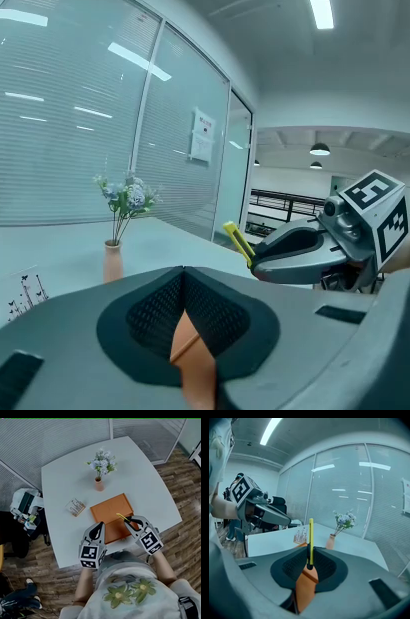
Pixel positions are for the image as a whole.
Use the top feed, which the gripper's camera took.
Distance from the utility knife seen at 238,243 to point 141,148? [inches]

38.6 in.

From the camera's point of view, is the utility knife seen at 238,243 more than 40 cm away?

No.

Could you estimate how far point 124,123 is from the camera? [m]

0.772 m.

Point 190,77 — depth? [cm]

111.1 cm.

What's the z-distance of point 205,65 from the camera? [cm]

122.8 cm.

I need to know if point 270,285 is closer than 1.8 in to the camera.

No.

